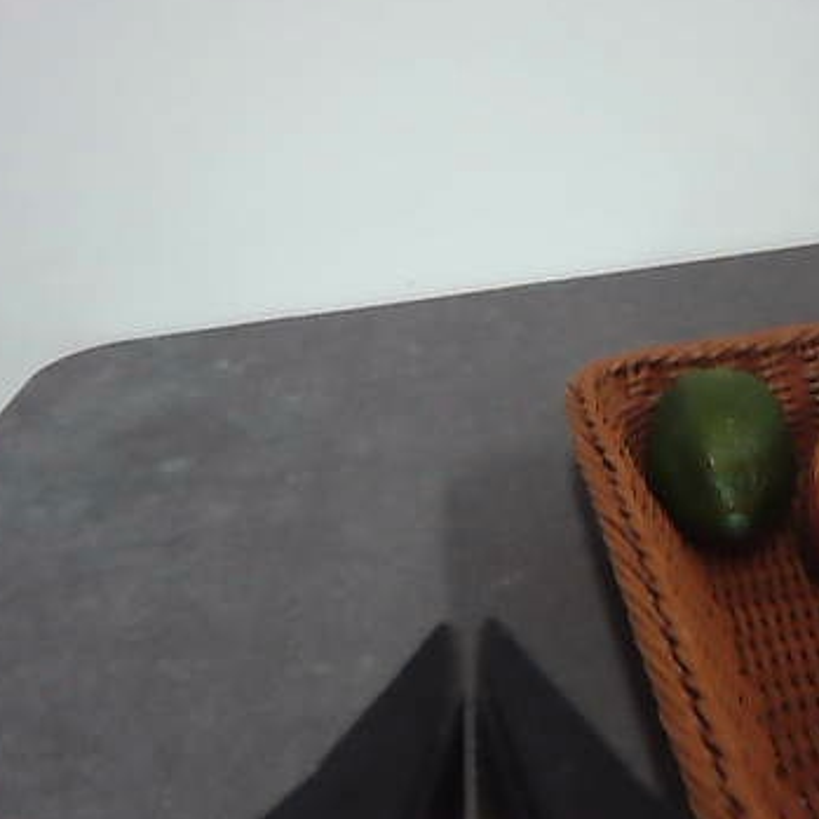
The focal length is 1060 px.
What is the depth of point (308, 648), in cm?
40.3
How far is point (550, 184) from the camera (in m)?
0.727
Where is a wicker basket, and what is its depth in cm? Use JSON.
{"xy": [768, 665], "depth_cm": 34.4}
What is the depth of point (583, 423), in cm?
41.1
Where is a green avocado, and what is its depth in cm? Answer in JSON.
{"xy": [721, 465], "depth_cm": 37.9}
